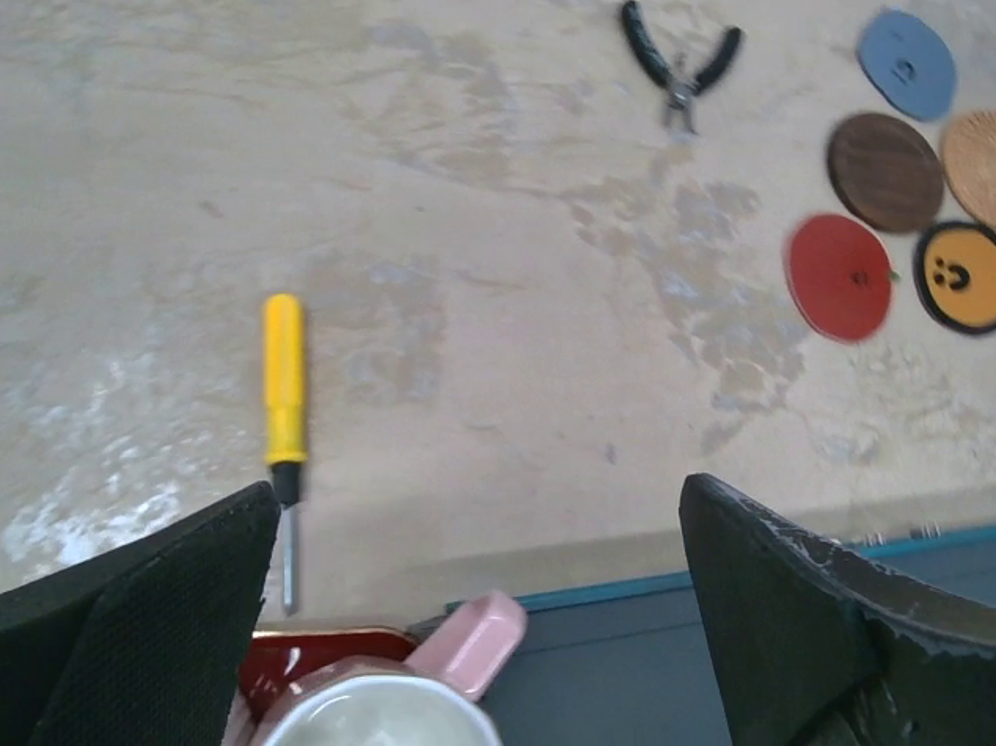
Input: Would pushing the yellow handle located at (285, 318) toward the gripper mean moving it leftward in the camera's view?
Output: No
Input: Would turning the camera left reduce the error in centring the yellow handle located at (285, 318)?
Output: Yes
